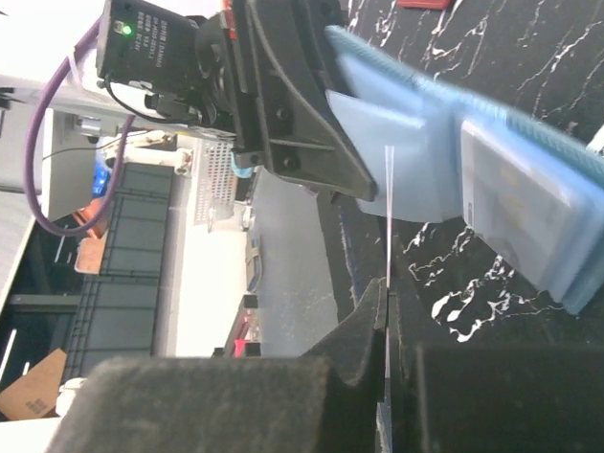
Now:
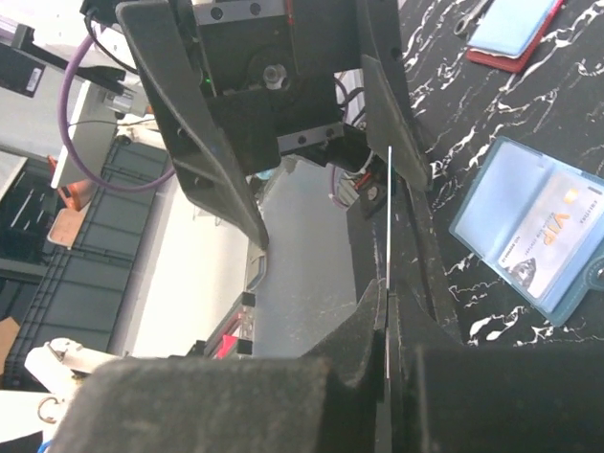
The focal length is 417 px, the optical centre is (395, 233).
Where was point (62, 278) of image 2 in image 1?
[95, 304]
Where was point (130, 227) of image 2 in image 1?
[150, 245]
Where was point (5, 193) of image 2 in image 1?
[31, 231]
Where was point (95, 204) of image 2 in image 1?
[113, 229]
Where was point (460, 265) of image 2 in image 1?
[416, 240]
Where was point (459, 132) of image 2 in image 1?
hidden
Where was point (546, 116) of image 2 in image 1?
[478, 52]
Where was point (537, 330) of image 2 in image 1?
[493, 305]
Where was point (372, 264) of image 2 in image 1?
[341, 251]
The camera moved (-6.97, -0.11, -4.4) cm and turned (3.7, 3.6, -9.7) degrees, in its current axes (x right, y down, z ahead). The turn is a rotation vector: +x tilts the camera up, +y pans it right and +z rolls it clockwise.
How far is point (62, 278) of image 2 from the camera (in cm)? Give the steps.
In image 1: (95, 304)
Lens distortion: small
Without the rotation = (95, 304) rotated by (-3.7, -3.6, 9.7) degrees = (40, 279)
Disparity in x = 40 - 62 = -22 px
Pixels from centre = 40 - 395 = -355 px
Depth = (focal length * move right - pixels from centre * move ahead) / disparity = (417 * (-6.97) - (-355) * (-4.4)) / (-22) = (-2906.49 - 1562) / (-22) = -4468.49 / (-22) = 203.1 cm
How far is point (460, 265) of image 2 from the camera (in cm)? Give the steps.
In image 1: (416, 240)
Lens distortion: small
Without the rotation = (416, 240) rotated by (-3.7, -3.6, 9.7) degrees = (386, 268)
Disparity in x = 386 - 460 = -74 px
Pixels from centre = 386 - 395 = -9 px
Depth = (focal length * move right - pixels from centre * move ahead) / disparity = (417 * (-6.97) - (-9) * (-4.4)) / (-74) = (-2906.49 - 39.6) / (-74) = -2946.09 / (-74) = 39.8 cm
